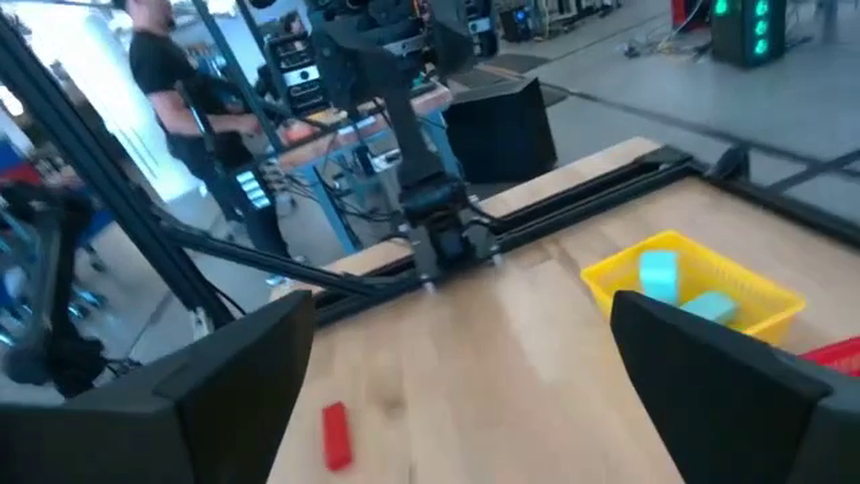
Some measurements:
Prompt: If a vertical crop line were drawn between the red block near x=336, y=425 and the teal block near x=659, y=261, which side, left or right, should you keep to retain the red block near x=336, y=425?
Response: Left.

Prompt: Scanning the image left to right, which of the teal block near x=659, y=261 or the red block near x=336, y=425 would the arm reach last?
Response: The teal block.

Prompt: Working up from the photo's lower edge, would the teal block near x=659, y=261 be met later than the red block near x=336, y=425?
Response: Yes.

